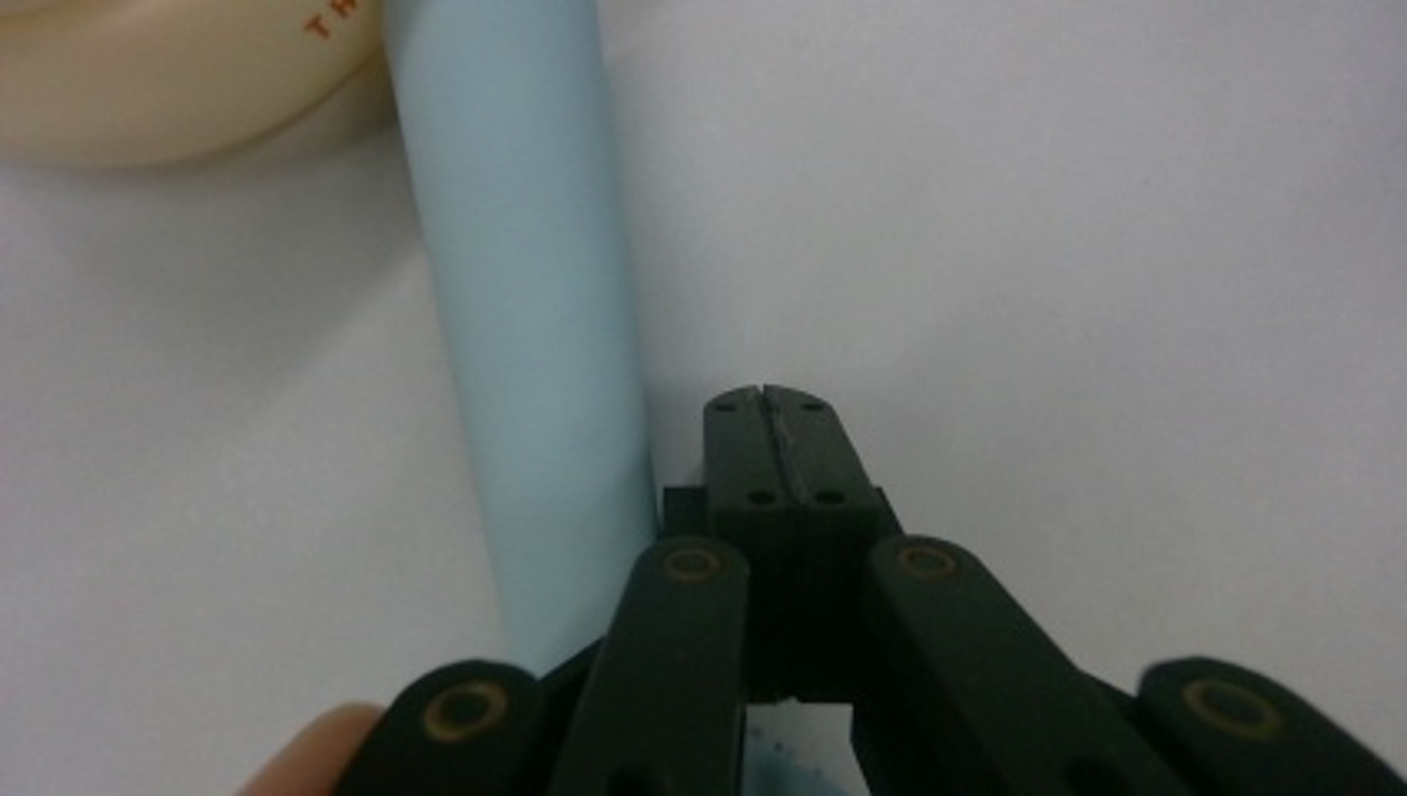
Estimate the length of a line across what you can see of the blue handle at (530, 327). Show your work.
True size ≈ 2.2 cm
Endpoints: (447, 339), (631, 313)
Apparent size = √((631 - 447)² + (339 - 313)²) = 186 px
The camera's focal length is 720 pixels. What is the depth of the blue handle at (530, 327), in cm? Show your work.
Distance = focal length · true size / apparent size = 720 · 2.2 / 186 = 8.5 cm
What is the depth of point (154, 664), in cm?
11.3
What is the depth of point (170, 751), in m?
0.112
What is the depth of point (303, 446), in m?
0.117
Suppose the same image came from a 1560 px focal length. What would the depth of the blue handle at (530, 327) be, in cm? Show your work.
Distance = focal length · true size / apparent size = 1560 · 2.2 / 186 = 18.5 cm
